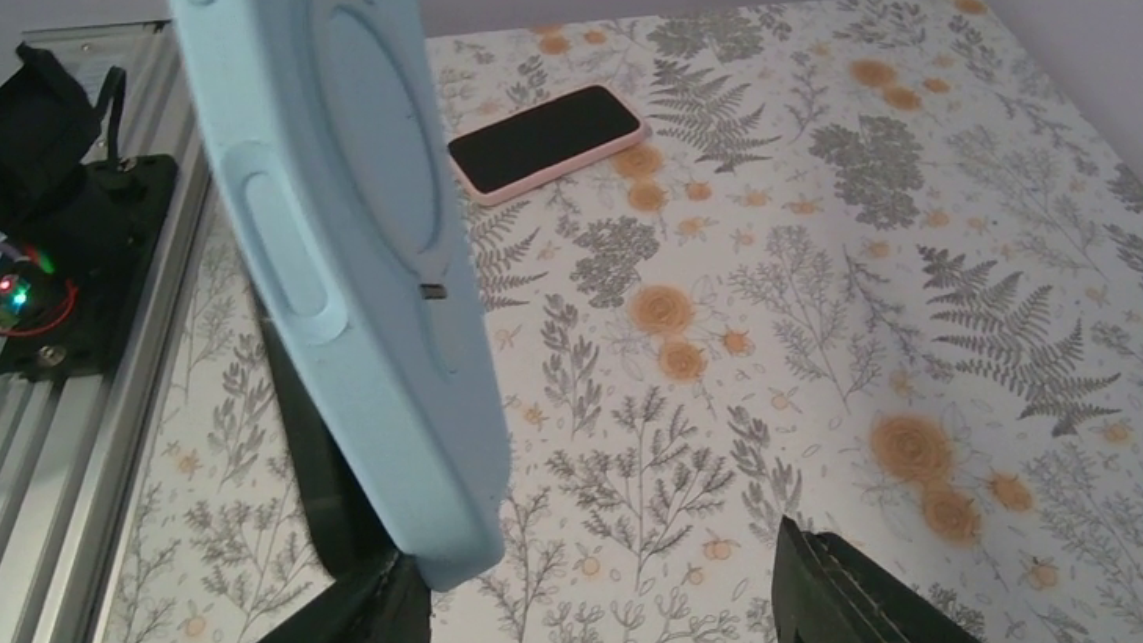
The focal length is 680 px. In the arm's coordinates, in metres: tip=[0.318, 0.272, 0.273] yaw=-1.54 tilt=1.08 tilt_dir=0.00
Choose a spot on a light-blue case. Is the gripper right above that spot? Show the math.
Light-blue case: pixel (297, 24)
Going straight down, the gripper lands: below the image
Offset right in the image ~ -0.047 m
Offset up in the image ~ 0.062 m
Image right, in the arm's axes = (cos(yaw), sin(yaw)) = (cos(-1.54), sin(-1.54)) = (0.031, -1.000)
Image up, in the arm's axes = (-sin(yaw), cos(yaw)) = (1.000, 0.031)
Move = offset right * image right + offset up * image up = -0.047 * (0.031, -1.000) + 0.062 * (1.000, 0.031) = (0.061, 0.049) m
Goal = tip + move = (0.318, 0.272) + (0.061, 0.049) = (0.379, 0.321) m
Length of the move = sqrt(0.061**2 + 0.049**2) = 0.078 m
Lined up (within 0.02 m)? 0.078 >= 0.02, so no
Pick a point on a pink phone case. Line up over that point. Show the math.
Pink phone case: pixel (489, 198)
Going straight down, the gripper lands: below the image
Offset right in the image ~ -0.083 m
Offset up in the image ~ 0.348 m
Image right, in the arm's axes = (cos(yaw), sin(yaw)) = (cos(-1.54), sin(-1.54)) = (0.031, -1.000)
Image up, in the arm's axes = (-sin(yaw), cos(yaw)) = (1.000, 0.031)
Move = offset right * image right + offset up * image up = -0.083 * (0.031, -1.000) + 0.348 * (1.000, 0.031) = (0.345, 0.094) m
Goal = tip + move = (0.318, 0.272) + (0.345, 0.094) = (0.663, 0.366) m
Length of the move = sqrt(0.345**2 + 0.094**2) = 0.358 m
Already lined up (within 0.02 m)? 0.358 >= 0.02, so no
